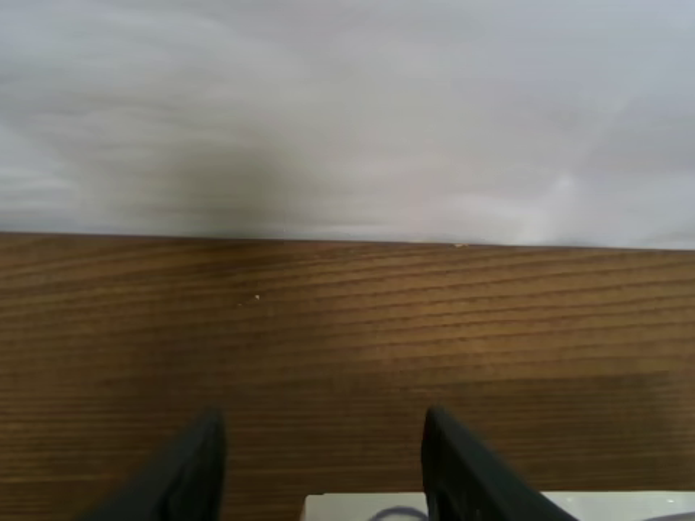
straight-line distance the white wall at (330, 100) to the point at (254, 164) (inches) = 2
the white wall at (330, 100) distance from lens (inches) = 8
distant one of the point at (491, 397), the point at (367, 62) = point at (491, 397)
greater camera distance (the point at (254, 164), the point at (215, 240)) = point at (215, 240)
the point at (212, 148) distance to camera (inches) = 8
the point at (491, 397) → the point at (367, 172) length (inches) = 5
lens-to-point at (662, 335) distance (inches) = 10
the point at (367, 172) depth from viewpoint (inches) = 9
